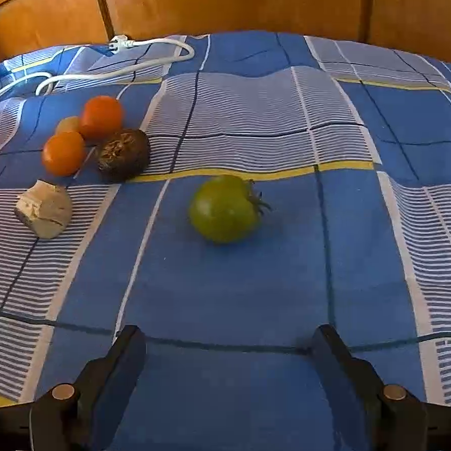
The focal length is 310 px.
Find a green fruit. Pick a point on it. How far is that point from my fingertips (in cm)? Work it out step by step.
Where the fingertips would meet: at (229, 330), depth ≈ 12.9 cm
Green fruit: at (224, 208), depth ≈ 13.8 cm
Ahead = object depth - fingertip depth = 13.8 - 12.9 = 0.9 cm
Right of the fingertips ≈ -0.2 cm
Down from the fingertips ≈ -5.3 cm
Distance = √(ahead² + right² + down²) = √(0.9² + (-0.2)² + (-5.3)²) = 5.4 cm
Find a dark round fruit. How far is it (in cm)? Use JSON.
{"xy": [123, 156], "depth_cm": 18.3}
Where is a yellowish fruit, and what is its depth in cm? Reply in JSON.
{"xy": [70, 124], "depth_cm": 22.0}
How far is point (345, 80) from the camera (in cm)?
26.2
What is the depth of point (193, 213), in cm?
14.5
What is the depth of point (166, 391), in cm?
11.0
